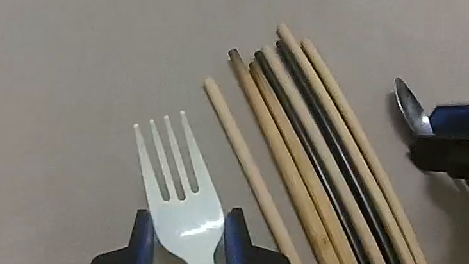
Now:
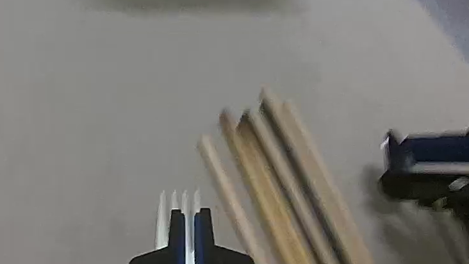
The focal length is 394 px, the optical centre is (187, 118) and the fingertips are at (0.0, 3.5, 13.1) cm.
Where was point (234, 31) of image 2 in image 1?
out of view
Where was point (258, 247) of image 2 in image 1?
[275, 206]
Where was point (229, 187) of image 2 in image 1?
[240, 135]
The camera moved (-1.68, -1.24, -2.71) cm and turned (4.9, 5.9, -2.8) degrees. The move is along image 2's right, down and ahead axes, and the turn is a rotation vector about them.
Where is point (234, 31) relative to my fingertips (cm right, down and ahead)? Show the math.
In image 1: out of view, so can't triangulate
Estimated depth ≈ 27.7 cm
Right of the camera ≈ 3.3 cm
Down from the camera ≈ -6.3 cm
From the fingertips = (right, down, depth) − fingertips = (3.3, -6.3, 27.7) − (0.0, 3.5, 13.1) = (3.3, -9.8, 14.6) cm
Between the fingers? no
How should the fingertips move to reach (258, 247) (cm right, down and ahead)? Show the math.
In image 1: (275, 206)
Lens distortion: small
Without the rotation = (275, 206) rotated by (-4.9, -5.9, 2.8) degrees = (230, 244)
Shift in x = 230 − 258 = -28 px
Pixels from centre = 230 − 187 = 43 px
Depth = (focal length × move right − pixels from centre × move ahead) ÷ shift = (394 × (-1.68) − 43 × (-2.71)) ÷ (-28) = (-661.92 − (-116.53)) ÷ (-28) = -545.39 ÷ (-28) = 19.5 cm
Right of the camera ≈ 3.7 cm
Down from the camera ≈ 6.7 cm
From the fingertips = (right, down, depth) − fingertips = (3.7, 6.7, 19.5) − (0.0, 3.5, 13.1) = (3.7, 3.2, 6.4) cm
Between the fingers? no
